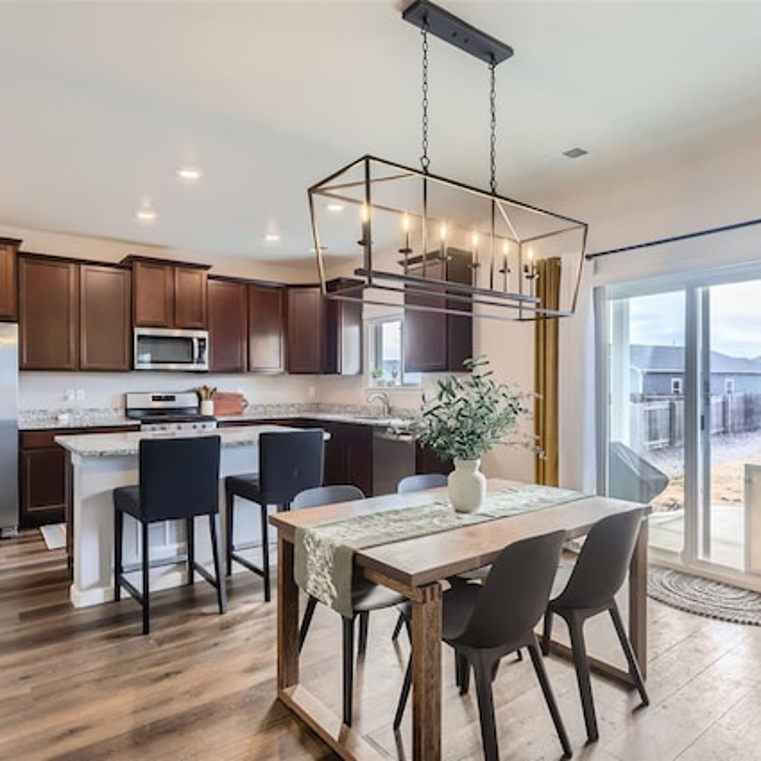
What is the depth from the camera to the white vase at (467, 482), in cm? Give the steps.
Edges: (467, 459), (467, 513)
Real size across the line of sight ≈ 22.5 cm
Size in pixels = 513 - 459 = 54 px
Focal length ≈ 580 px
Distance from the camera = focal length * real size / size in pixels = 580 * 22.5 / 54 = 241.7 cm
